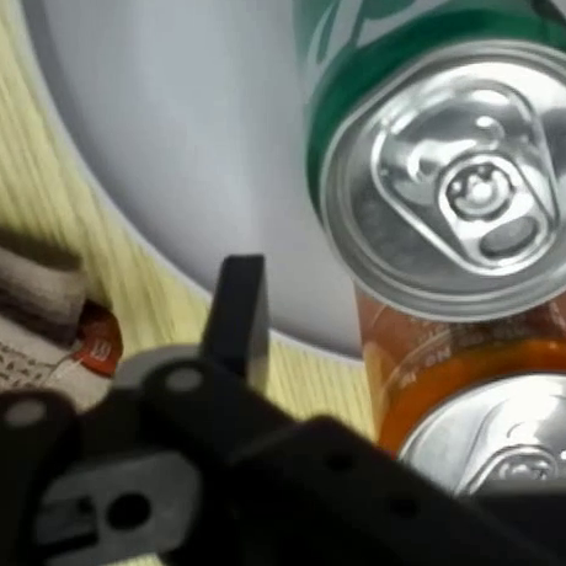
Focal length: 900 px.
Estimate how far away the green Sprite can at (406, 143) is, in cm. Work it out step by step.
Actual size ~ 5.2 cm
Opposite edges: (320, 218), (560, 13)
Size in the image = sqrt((560 - 320)**2 + (218 - 13)**2) = 316 px
Depth = focal length * actual size / size in the image = 900 * 5.2 / 316 = 14.8 cm
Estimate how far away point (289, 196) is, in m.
0.27
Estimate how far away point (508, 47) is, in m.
0.14
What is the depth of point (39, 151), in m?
0.26
